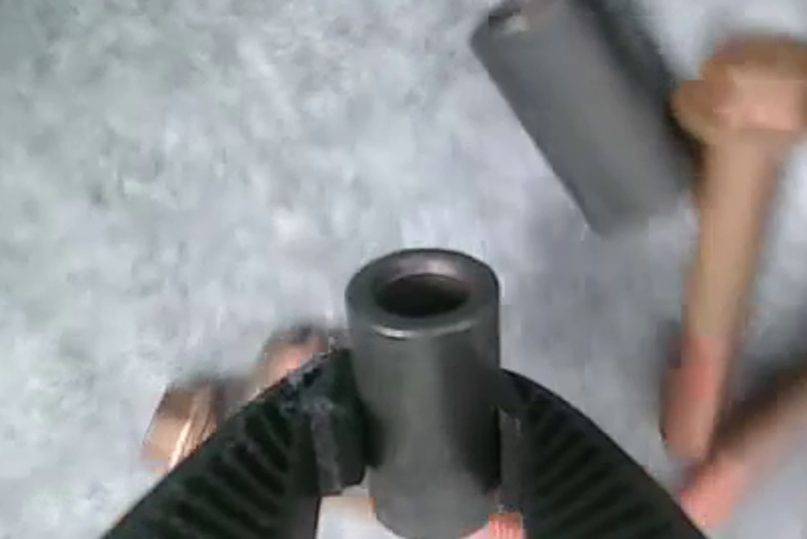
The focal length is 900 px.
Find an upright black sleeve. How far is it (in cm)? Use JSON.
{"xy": [423, 341], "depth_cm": 10.9}
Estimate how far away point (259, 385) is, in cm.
16.6
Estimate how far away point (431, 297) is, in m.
0.12
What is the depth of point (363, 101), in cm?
13.6
